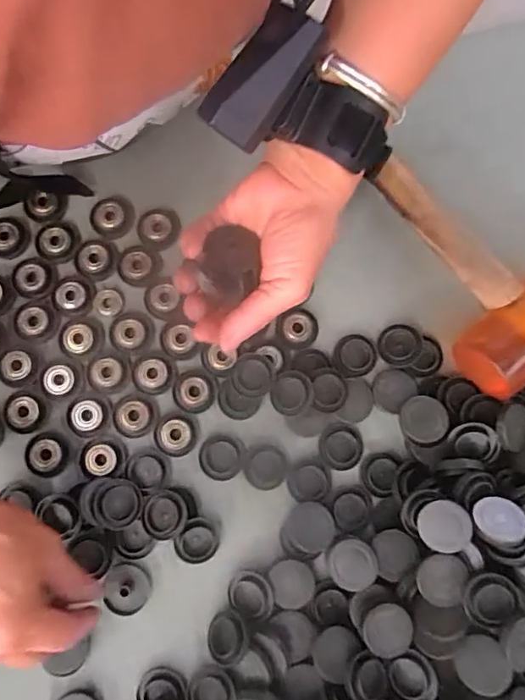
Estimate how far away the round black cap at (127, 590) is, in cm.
36.7
